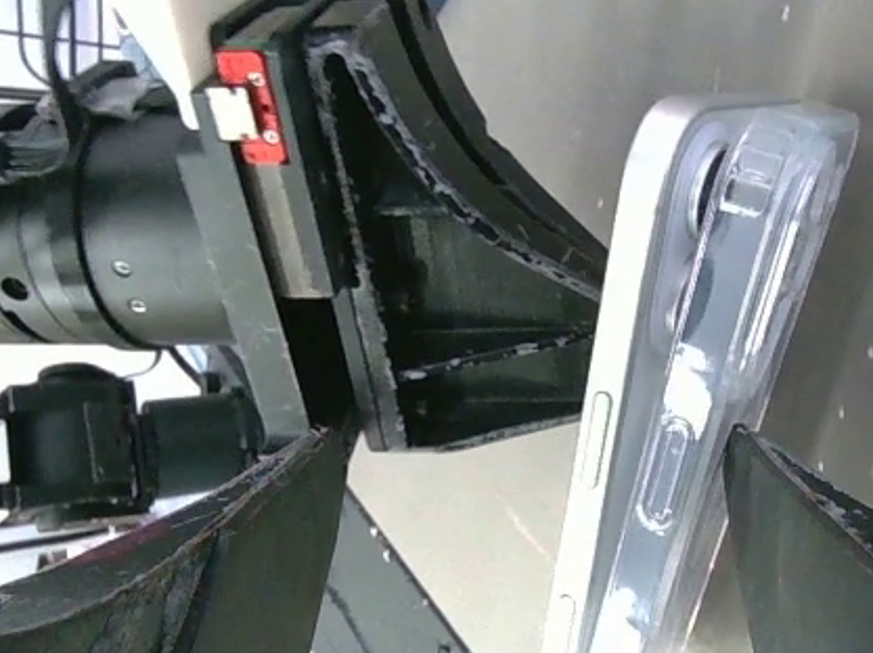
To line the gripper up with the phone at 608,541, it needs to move 1.3 centimeters to the right.
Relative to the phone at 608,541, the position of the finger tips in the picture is higher.
